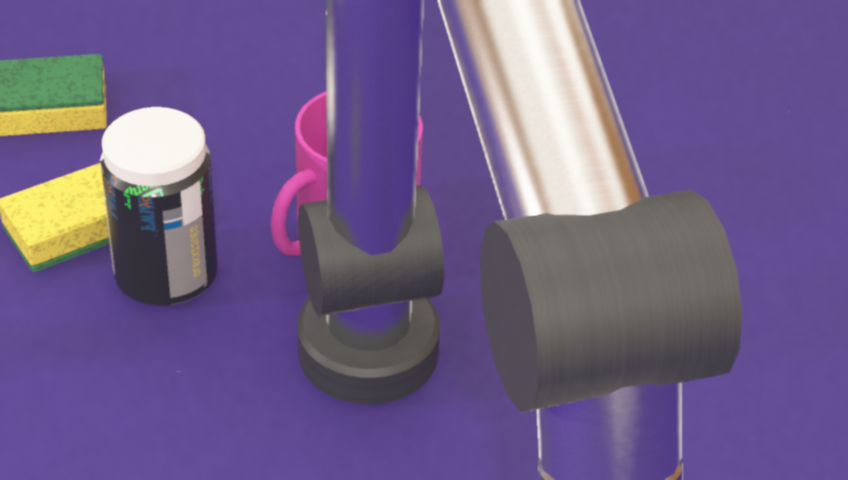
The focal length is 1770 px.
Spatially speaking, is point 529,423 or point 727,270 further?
point 529,423

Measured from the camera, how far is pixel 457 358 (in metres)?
1.228

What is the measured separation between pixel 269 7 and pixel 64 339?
414 millimetres

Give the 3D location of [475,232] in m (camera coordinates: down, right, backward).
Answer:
(-0.006, 0.039, -1.322)

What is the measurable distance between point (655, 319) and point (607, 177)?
0.205ft

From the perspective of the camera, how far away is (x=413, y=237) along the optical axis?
1127 millimetres

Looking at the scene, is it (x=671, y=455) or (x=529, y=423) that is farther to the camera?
(x=529, y=423)

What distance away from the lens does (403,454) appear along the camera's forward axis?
116.4 centimetres

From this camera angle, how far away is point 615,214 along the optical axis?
2.196 feet

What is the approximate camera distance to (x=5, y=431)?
116.7 centimetres

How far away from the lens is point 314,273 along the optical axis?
3.739ft

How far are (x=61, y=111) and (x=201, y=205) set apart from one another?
0.227 metres

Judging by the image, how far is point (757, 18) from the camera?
5.027ft

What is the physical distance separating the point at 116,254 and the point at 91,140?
0.595 ft

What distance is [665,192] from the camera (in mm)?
1362

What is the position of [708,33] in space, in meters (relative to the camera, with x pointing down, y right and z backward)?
(-0.177, 0.244, -1.514)

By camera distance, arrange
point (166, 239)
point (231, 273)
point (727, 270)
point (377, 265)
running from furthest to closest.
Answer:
1. point (231, 273)
2. point (166, 239)
3. point (377, 265)
4. point (727, 270)

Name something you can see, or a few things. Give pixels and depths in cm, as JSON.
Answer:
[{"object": "jar", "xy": [159, 206], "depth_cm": 118.3}]
